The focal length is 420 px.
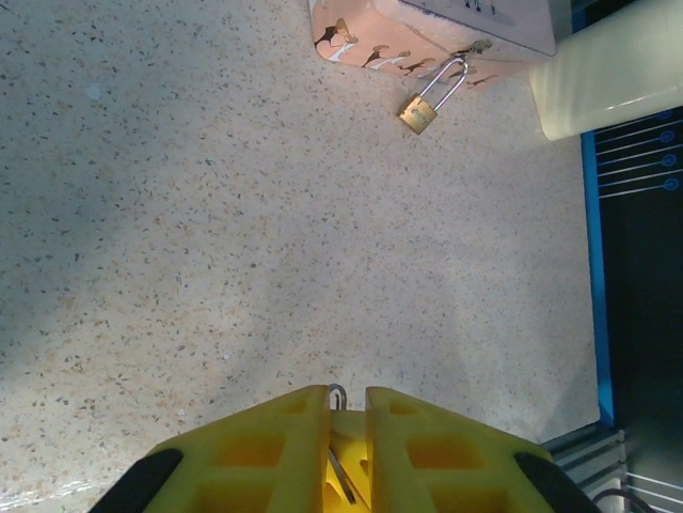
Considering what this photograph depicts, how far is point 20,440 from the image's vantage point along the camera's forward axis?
201 millimetres

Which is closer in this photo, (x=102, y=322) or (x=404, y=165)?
(x=102, y=322)

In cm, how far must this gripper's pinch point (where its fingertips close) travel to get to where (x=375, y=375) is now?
25.9

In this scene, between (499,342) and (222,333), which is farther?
(499,342)

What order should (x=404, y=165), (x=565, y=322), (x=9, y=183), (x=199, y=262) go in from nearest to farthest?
(x=9, y=183)
(x=199, y=262)
(x=404, y=165)
(x=565, y=322)

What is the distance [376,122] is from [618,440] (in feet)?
1.963

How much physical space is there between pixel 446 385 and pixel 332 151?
24.1 centimetres

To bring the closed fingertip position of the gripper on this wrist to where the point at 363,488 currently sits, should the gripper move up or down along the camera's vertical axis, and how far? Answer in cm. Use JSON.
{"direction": "down", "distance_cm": 2.0}

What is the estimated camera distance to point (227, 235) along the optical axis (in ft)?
0.906

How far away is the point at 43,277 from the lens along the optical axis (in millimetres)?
213

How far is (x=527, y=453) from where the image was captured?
0.205ft

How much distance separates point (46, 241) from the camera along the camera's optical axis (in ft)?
0.705

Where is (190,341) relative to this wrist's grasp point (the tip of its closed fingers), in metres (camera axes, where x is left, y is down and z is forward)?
(0.094, 0.018, 0.162)

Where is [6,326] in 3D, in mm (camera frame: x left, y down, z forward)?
(165, 35, 202)

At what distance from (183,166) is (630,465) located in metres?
0.736

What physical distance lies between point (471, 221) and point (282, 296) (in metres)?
0.242

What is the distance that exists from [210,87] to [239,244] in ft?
0.353

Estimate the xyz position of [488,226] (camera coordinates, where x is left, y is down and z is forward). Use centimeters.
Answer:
(-16.4, -3.3, 46.3)

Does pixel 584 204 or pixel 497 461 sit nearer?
pixel 497 461

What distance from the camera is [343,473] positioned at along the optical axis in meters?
0.097

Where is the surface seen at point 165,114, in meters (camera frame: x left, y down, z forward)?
(0.110, -0.088, 0.259)

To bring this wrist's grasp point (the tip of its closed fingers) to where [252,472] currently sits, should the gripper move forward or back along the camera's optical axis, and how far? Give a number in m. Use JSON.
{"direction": "back", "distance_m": 0.035}

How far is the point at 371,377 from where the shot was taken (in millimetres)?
340

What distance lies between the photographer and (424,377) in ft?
1.240

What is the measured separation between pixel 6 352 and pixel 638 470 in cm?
77.2

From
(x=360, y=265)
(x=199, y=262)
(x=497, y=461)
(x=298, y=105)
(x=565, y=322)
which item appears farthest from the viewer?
(x=565, y=322)

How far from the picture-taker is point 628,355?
629 mm
